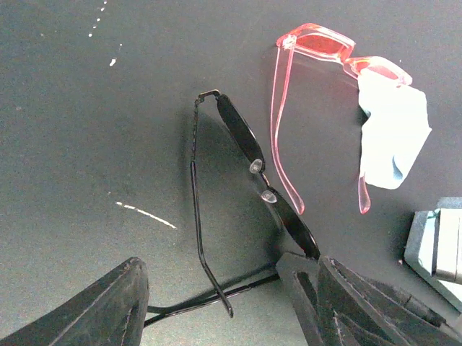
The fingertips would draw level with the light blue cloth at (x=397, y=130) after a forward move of 24.7 cm.
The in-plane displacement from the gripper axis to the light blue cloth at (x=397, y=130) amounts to 18.8 cm right and 2.2 cm down.
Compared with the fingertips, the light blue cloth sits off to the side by 18.8 cm right.
